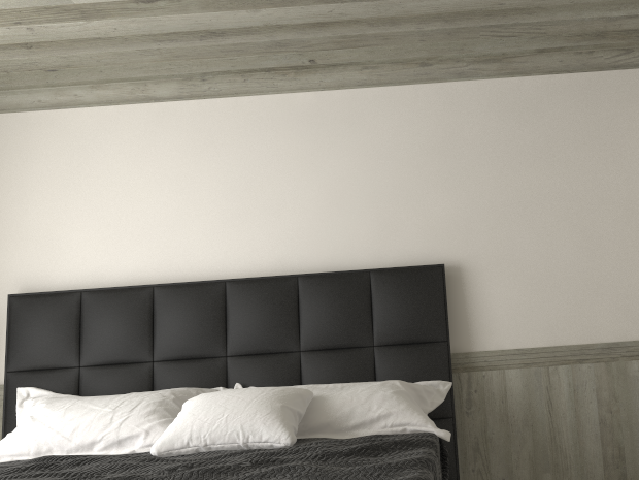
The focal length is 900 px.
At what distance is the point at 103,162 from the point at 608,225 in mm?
2907

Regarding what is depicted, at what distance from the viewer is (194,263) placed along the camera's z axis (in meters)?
5.21

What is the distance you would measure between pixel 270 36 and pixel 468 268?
1.65 metres

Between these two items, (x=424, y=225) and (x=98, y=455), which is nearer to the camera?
(x=98, y=455)

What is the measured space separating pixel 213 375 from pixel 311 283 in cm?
71

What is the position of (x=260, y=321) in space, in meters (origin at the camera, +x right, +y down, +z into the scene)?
(-0.31, 0.44, 4.97)

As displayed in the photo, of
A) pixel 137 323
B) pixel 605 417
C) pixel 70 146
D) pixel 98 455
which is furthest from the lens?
pixel 70 146

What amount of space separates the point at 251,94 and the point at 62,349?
1746 mm

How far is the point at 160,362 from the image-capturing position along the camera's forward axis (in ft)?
16.5

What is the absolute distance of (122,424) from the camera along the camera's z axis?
446 centimetres

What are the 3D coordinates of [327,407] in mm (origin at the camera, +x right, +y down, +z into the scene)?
(41, 788, 4323)

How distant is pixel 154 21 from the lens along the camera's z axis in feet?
14.4

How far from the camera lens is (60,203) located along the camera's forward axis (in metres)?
5.37

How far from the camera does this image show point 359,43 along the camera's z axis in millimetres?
4766

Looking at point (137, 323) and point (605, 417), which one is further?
point (137, 323)

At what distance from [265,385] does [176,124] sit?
1.60 m

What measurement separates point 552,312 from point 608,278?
1.20 feet

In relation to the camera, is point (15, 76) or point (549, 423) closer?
point (549, 423)

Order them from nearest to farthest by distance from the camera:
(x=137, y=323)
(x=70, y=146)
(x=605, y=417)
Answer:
(x=605, y=417), (x=137, y=323), (x=70, y=146)

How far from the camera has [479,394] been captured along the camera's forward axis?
4.89 metres

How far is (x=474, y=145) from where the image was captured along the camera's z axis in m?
5.07

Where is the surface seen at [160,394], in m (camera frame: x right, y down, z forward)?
(-0.78, 0.77, 4.67)

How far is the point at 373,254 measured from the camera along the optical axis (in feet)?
16.7
